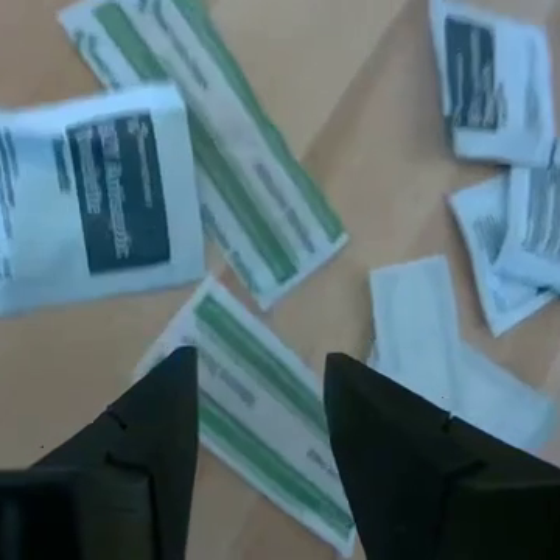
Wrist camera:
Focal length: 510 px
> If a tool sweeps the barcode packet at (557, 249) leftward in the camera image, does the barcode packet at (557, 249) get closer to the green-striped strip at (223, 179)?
yes
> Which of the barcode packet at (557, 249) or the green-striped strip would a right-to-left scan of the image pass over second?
the green-striped strip
